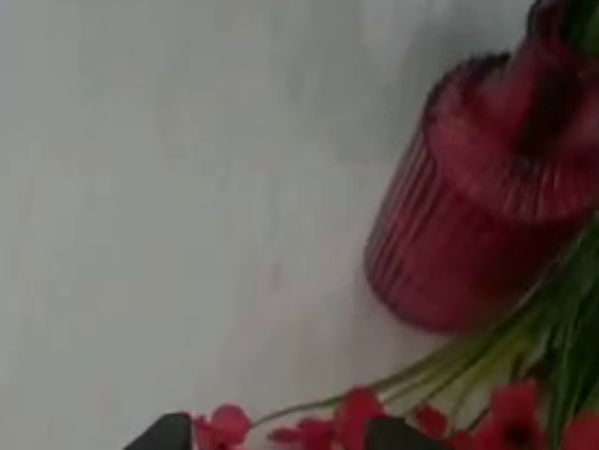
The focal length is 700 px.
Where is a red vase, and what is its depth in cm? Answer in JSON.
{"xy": [509, 164], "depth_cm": 18.9}
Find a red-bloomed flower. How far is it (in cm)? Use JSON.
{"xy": [223, 431], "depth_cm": 24.8}
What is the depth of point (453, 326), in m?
0.26
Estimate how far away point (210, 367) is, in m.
0.27
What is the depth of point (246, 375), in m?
0.26
